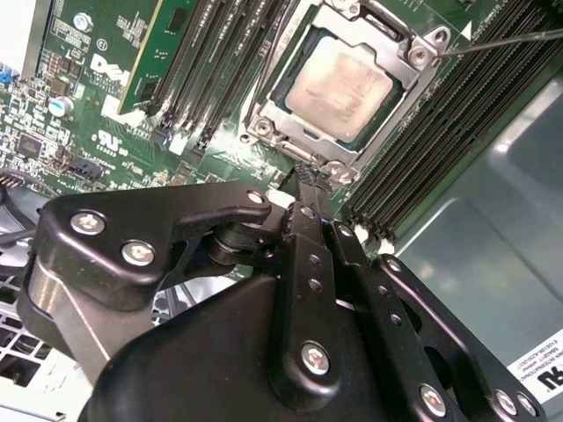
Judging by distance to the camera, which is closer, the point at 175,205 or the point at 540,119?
the point at 175,205

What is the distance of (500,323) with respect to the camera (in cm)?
14.5

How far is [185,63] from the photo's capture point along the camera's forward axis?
0.554ft

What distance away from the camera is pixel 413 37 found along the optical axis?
163 millimetres

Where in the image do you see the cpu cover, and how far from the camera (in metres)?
(409, 88), 0.173 metres

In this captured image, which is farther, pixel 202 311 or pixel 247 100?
pixel 247 100

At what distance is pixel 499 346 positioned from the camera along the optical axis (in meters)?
0.14

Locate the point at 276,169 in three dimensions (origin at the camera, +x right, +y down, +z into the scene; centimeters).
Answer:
(-0.2, -2.3, 20.2)

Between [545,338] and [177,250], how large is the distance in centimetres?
13.6

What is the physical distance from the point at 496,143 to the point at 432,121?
0.04 metres

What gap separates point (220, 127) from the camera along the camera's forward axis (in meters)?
0.19

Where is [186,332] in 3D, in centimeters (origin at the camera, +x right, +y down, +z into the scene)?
(-1.7, 2.2, 6.2)

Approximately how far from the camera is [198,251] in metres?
0.11

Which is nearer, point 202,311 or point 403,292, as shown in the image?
point 202,311

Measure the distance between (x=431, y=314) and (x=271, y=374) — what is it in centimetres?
6.2

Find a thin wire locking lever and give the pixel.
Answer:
[510,40]

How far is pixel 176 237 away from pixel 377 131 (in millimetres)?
137

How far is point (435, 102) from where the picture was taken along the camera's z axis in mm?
181

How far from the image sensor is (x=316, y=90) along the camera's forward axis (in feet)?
0.56
